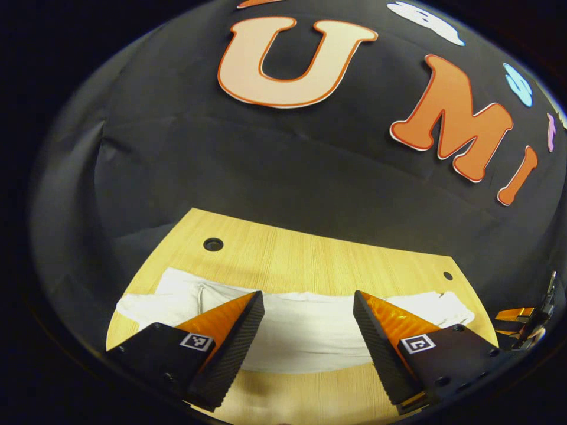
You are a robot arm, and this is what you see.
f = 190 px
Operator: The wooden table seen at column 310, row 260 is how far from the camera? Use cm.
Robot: 54.7
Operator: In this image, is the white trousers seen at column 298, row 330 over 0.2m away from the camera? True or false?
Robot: True
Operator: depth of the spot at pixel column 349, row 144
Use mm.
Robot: 373
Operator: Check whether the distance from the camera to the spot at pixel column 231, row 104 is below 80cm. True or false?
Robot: True
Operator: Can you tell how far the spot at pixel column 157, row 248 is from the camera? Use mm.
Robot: 455
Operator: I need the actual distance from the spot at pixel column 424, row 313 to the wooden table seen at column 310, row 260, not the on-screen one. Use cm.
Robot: 43.6
